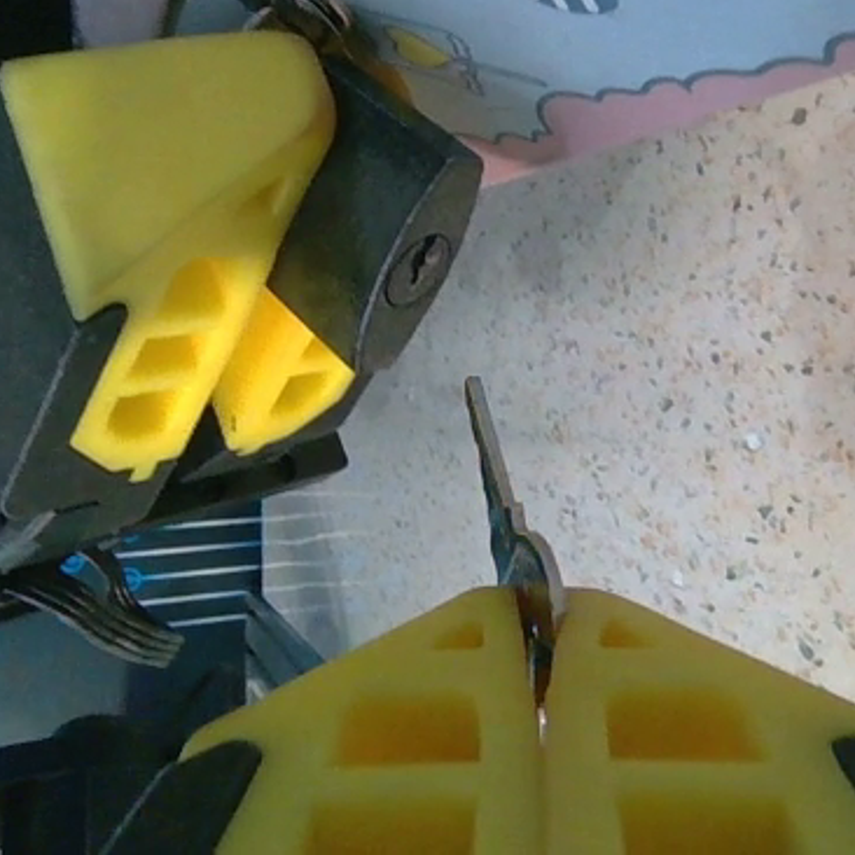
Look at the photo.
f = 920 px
How far should you strafe to line up with the padlock near column 381, row 230, in mm? Tell me briefly. Answer: Roughly 20 mm left for the padlock near column 381, row 230.
Along the approach axis only, how far from the fingertips to the padlock near column 381, row 230, in mm? Tell me briefly. Answer: About 35 mm, forward only.
